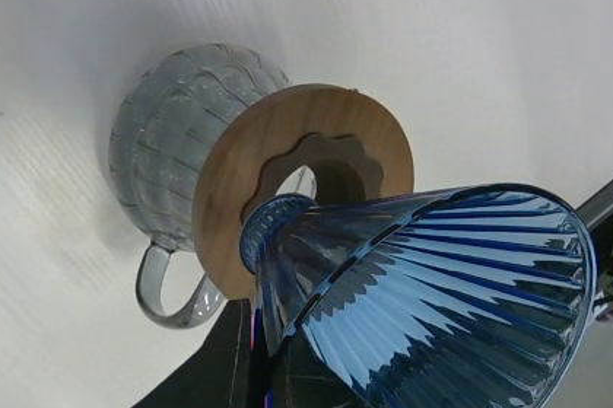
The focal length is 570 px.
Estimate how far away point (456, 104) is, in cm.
38.4
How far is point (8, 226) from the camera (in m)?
0.279
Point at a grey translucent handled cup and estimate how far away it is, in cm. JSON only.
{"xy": [180, 108], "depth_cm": 24.7}
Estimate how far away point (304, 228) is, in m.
0.160
